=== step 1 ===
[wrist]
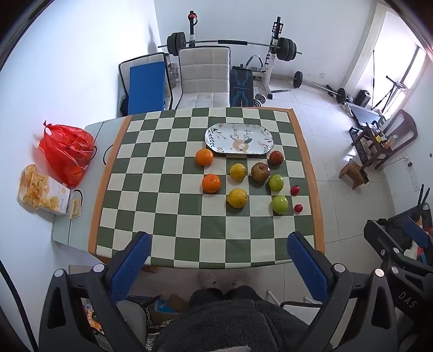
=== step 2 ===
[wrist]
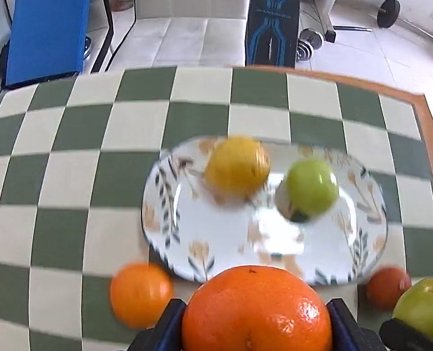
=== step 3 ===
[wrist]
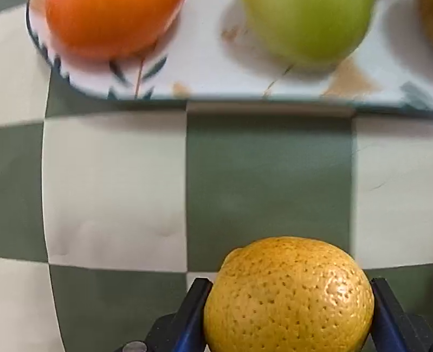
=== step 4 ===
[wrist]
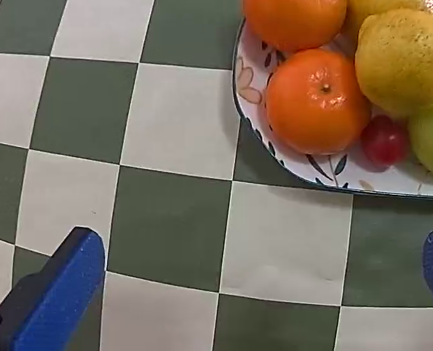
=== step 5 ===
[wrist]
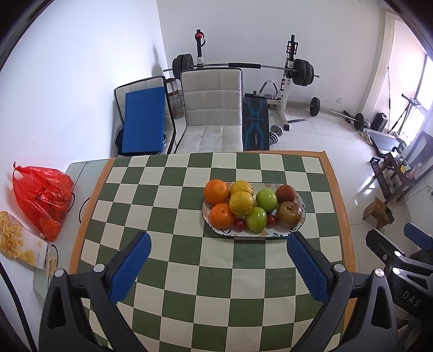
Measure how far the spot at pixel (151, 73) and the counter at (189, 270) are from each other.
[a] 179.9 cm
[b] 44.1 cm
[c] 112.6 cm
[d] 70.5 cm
a
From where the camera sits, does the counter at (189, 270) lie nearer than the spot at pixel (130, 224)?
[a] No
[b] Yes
b
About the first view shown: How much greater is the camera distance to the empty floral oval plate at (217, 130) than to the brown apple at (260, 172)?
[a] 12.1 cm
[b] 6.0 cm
a
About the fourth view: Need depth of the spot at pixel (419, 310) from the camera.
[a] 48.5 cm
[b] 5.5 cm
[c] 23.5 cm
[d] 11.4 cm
c
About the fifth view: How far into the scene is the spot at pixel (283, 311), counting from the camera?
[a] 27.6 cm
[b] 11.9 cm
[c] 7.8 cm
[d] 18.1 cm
a
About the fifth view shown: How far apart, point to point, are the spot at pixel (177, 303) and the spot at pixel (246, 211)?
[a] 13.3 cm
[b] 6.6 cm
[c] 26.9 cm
c
